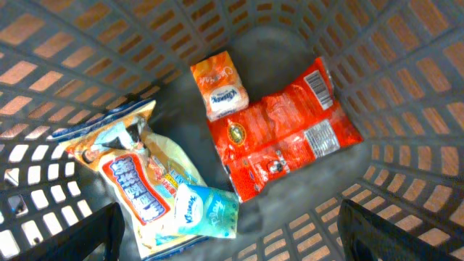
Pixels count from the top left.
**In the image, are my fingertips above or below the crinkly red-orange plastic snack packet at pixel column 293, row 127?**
Below.

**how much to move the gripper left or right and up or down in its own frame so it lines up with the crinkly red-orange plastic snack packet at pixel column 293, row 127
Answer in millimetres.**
Right by 72 millimeters; down by 46 millimeters.

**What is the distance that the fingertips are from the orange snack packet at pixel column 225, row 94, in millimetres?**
195 millimeters.

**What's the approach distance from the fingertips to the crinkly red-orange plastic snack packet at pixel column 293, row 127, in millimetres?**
181 millimeters.

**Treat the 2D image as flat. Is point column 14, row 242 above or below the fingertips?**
Below.

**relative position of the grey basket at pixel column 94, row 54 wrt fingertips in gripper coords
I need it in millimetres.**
Left by 112 millimeters; up by 45 millimeters; forward by 127 millimeters.

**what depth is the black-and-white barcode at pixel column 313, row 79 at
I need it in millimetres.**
281 millimeters.

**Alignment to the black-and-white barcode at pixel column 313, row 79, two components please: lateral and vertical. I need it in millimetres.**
Right by 97 millimeters; up by 4 millimeters.

